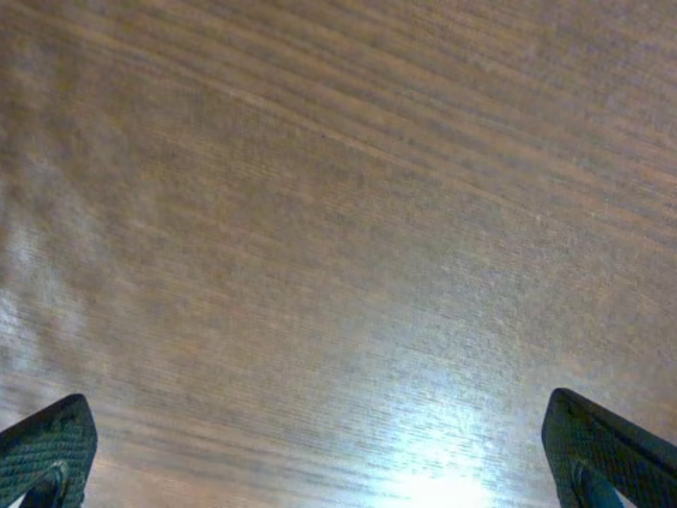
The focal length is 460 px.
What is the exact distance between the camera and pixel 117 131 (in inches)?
6.66

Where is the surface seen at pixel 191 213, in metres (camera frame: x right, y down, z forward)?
(-0.058, -0.016, 0.179)

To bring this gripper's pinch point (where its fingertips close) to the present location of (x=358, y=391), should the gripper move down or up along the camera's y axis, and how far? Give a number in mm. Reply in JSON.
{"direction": "down", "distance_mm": 28}

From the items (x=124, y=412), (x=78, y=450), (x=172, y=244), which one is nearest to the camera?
(x=78, y=450)

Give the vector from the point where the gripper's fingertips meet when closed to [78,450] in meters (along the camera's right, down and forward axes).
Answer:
(-0.047, 0.005, -0.008)

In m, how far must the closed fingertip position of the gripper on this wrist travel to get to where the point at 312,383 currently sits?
0.112

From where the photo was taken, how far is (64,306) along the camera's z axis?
0.190 meters

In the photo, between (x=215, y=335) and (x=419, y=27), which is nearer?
(x=419, y=27)

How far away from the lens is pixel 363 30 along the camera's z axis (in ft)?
0.528

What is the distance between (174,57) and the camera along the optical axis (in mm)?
162

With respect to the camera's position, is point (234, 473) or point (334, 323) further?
point (234, 473)

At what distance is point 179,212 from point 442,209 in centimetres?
10.3

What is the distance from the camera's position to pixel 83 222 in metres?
0.179

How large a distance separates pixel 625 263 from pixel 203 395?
189 mm

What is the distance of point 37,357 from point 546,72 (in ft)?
0.785

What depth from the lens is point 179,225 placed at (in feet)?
0.593

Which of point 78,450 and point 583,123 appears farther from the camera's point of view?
point 583,123

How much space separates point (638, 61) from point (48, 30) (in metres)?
0.211

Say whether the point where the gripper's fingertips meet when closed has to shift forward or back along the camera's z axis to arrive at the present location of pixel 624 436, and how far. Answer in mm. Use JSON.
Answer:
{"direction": "back", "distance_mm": 21}

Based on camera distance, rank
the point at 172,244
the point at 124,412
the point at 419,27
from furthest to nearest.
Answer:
the point at 124,412, the point at 172,244, the point at 419,27

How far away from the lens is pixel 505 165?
17.7 centimetres

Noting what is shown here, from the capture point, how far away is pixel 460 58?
0.541 ft

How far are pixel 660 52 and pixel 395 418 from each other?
17.8 centimetres

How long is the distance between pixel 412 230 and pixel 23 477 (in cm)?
14.6

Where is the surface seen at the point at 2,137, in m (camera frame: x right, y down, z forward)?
(-0.128, -0.044, 0.169)

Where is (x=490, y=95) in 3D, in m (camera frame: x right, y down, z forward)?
(0.055, -0.058, 0.169)

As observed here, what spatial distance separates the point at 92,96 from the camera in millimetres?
165
